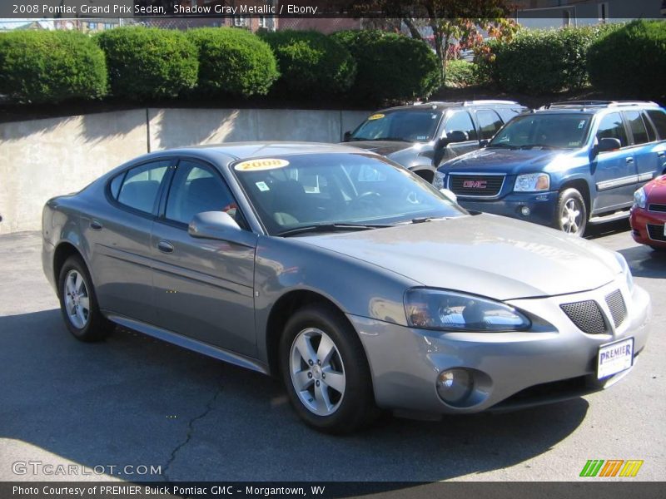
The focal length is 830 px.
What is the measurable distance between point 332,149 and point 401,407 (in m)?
2.39

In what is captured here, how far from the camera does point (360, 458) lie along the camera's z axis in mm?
4262

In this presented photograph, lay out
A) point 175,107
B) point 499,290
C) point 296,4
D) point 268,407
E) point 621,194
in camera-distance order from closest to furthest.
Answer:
point 499,290 < point 268,407 < point 621,194 < point 175,107 < point 296,4

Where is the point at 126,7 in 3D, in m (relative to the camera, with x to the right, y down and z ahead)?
(-4.85, -5.69, 19.50)

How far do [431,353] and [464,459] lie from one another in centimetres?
63

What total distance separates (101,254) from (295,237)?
2029mm

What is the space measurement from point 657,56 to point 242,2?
998 cm

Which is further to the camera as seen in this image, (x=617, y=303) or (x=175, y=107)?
(x=175, y=107)

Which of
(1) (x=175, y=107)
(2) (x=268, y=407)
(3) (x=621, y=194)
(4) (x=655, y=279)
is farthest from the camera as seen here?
(1) (x=175, y=107)

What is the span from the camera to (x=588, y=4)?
105ft

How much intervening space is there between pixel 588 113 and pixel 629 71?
7716 millimetres

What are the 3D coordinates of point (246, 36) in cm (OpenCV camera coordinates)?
(-166, -408, 1590)

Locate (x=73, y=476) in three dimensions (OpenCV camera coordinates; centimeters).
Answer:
(-130, 113, 416)

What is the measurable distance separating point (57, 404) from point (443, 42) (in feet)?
57.1

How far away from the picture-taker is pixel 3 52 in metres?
13.1

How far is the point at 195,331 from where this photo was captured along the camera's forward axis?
5.36 m

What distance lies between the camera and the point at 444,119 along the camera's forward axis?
12781mm

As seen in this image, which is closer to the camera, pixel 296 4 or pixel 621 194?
pixel 621 194

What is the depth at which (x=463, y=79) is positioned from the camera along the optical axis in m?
21.5

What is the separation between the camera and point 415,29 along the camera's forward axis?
1938 cm

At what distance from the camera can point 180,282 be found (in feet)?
17.6

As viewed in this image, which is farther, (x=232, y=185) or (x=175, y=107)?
(x=175, y=107)

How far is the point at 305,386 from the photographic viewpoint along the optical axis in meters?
4.64
